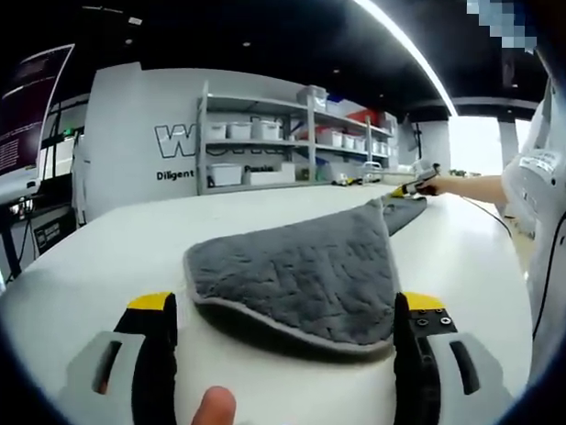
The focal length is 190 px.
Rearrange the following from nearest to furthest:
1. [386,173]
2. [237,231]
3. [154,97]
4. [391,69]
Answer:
[237,231]
[386,173]
[154,97]
[391,69]

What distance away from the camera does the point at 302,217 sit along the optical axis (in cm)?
45.6

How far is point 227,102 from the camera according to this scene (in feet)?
7.00

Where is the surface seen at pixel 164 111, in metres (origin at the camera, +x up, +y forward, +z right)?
(1.383, 2.053, -1.636)

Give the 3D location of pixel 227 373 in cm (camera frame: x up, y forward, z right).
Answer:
(-9.2, 8.0, -3.2)

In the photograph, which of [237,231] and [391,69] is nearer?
[237,231]

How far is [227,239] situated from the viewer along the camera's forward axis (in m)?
0.26

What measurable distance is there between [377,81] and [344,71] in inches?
35.01

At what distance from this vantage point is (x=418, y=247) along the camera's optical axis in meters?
0.24

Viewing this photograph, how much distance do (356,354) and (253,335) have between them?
2.72 inches

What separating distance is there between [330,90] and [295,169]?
6.821 ft

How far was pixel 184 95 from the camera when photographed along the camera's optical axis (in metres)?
2.16

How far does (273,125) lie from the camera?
233.5 centimetres

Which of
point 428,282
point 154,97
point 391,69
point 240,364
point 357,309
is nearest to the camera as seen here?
point 240,364

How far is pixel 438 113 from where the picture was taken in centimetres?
393.7

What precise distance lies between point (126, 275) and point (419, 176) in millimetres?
786

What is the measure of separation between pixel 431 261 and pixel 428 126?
6.72 m

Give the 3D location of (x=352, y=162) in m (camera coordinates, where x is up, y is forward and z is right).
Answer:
(1.092, 4.016, 1.539)

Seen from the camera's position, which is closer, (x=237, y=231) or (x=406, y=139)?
(x=237, y=231)

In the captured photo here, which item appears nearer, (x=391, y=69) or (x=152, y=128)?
(x=152, y=128)

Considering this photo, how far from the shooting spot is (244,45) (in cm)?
179.6

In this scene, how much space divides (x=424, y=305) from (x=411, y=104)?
588.8 cm

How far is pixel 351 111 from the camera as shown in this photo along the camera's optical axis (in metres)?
3.96
